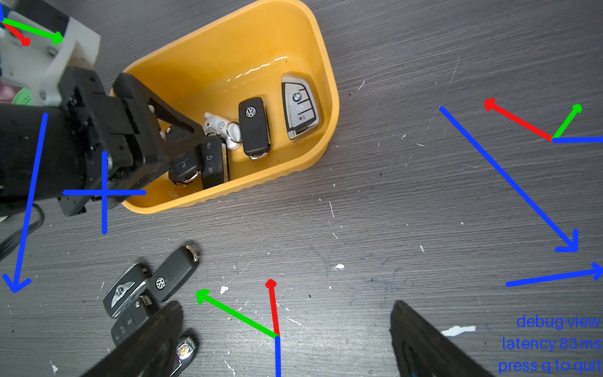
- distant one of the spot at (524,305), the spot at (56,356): The spot at (56,356)
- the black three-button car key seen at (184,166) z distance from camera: 241 millimetres
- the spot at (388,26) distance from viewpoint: 239 millimetres
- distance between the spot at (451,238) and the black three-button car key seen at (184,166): 284 millimetres
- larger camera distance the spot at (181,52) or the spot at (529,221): The spot at (181,52)
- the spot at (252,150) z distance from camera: 240 millimetres
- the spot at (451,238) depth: 199 millimetres
